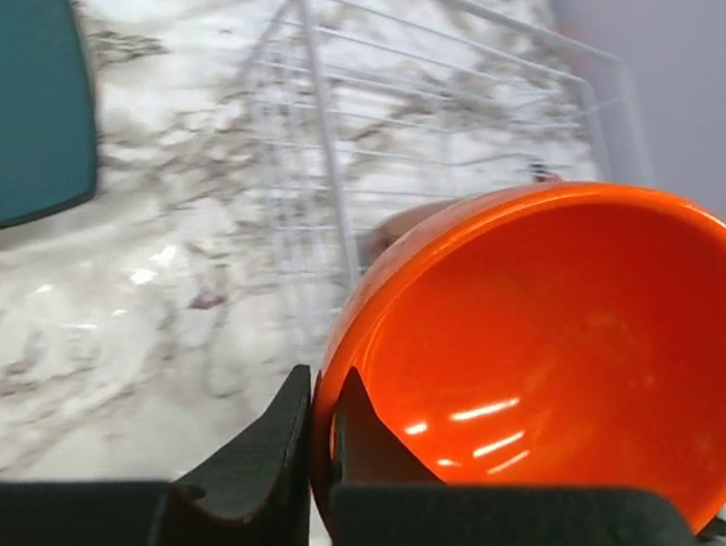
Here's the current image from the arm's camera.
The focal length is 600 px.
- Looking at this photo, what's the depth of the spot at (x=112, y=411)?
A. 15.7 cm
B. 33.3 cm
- B.
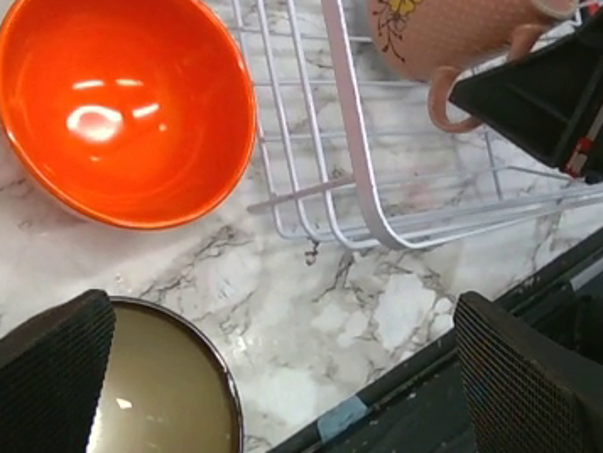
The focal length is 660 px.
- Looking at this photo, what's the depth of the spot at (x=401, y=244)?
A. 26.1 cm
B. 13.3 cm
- A.
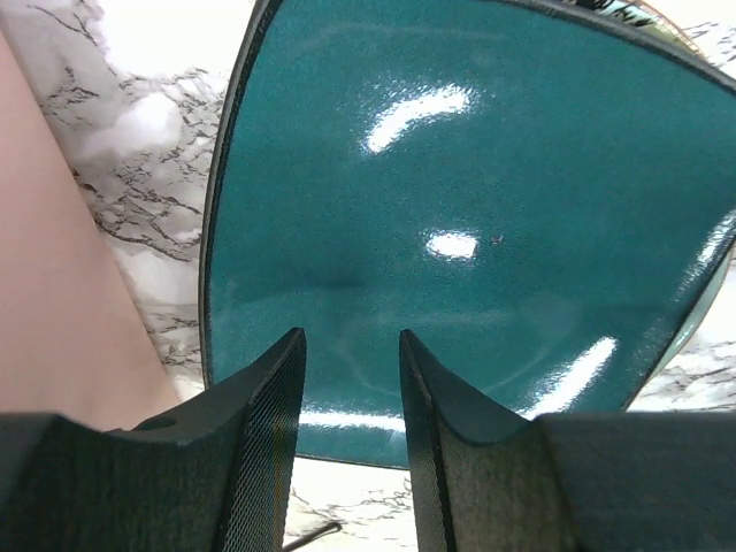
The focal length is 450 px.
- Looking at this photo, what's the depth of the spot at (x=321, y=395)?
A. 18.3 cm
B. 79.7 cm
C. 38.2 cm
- A.
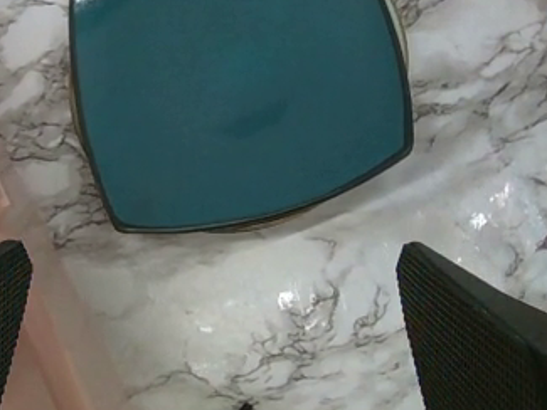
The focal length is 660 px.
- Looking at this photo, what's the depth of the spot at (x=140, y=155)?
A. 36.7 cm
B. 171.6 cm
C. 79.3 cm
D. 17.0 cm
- A.
